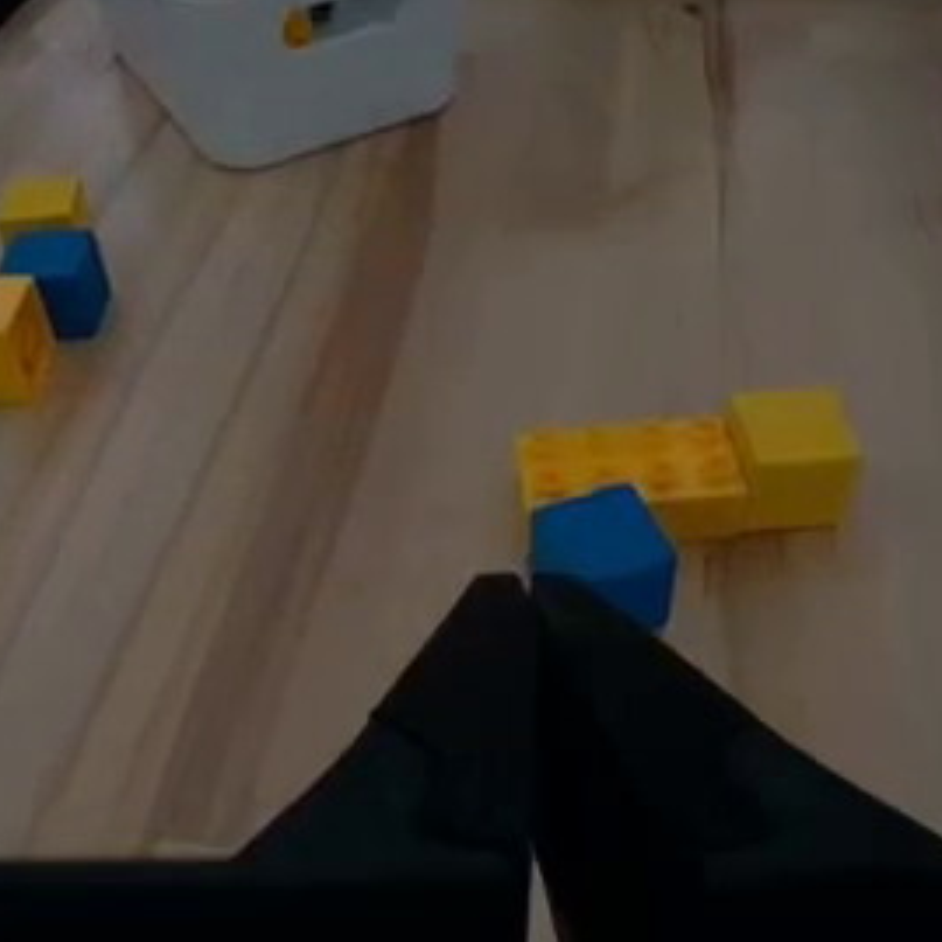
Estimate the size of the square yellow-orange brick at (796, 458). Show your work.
Actual size: about 4.0 cm
Endpoints: (791, 390), (801, 526)
Size in pixels = sqrt((801 - 791)^2 + (526 - 390)^2) = 136 px
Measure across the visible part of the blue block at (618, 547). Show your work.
Actual size: about 3.9 cm
Endpoints: (539, 509), (675, 575)
Size in pixels = sqrt((675 - 539)^2 + (575 - 509)^2) = 151 px
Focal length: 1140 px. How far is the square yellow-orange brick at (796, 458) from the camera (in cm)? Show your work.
Depth = focal length * actual size / size in pixels = 1140 * 4.0 / 136 = 33.5 cm
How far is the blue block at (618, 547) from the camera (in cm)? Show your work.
Depth = focal length * actual size / size in pixels = 1140 * 3.9 / 151 = 29.4 cm
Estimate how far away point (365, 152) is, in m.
0.50
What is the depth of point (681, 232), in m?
0.45
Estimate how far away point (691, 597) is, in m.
0.32
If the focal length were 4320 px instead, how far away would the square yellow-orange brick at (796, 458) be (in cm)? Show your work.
Depth = focal length * actual size / size in pixels = 4320 * 4.0 / 136 = 127.1 cm
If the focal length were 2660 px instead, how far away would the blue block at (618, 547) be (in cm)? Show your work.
Depth = focal length * actual size / size in pixels = 2660 * 3.9 / 151 = 68.7 cm
